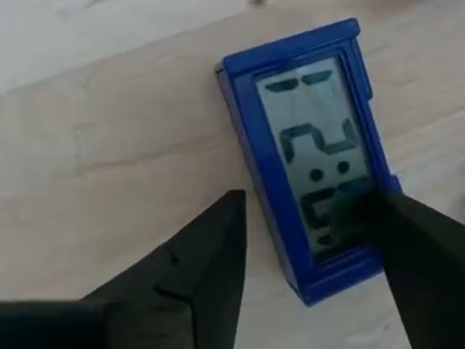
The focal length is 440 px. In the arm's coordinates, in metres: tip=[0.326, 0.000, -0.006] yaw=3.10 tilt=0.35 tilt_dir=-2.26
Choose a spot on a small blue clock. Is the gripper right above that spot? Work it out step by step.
Small blue clock: at (311, 172)
Going straight down, the gripper lands at: (309, 203)
Gap right in the image ≈ -0.002 m
Gap up in the image ≈ 0.010 m
Image right, in the arm's axes = (cos(yaw), sin(yaw)) = (cos(3.10), sin(3.10)) = (-0.999, 0.042)
Image up, in the arm's axes = (-sin(yaw), cos(yaw)) = (-0.042, -0.999)
Move = gap right * image right + gap up * image up = -0.002 * (-0.999, 0.042) + 0.010 * (-0.042, -0.999) = (0.002, -0.010) m
New position = tip + move = (0.326, 0.000) + (0.002, -0.010) = (0.328, -0.010) m
Distance to move = sqrt(0.002^2 + (-0.010)^2) = 0.010 m
Lined up (within 0.02 m)? 0.010 < 0.02, so yes
